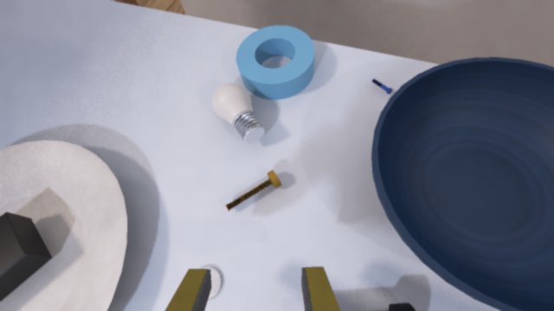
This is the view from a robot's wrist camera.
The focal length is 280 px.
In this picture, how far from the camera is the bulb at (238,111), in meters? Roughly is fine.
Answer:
Approx. 0.20 meters
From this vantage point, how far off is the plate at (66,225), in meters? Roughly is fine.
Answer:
Approx. 0.19 meters
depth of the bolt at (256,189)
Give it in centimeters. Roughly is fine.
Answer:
Approx. 18 centimeters
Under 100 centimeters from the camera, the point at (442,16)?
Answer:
Yes
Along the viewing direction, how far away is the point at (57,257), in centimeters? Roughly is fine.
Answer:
Approx. 18 centimeters
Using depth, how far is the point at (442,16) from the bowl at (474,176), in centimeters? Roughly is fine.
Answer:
Approx. 51 centimeters
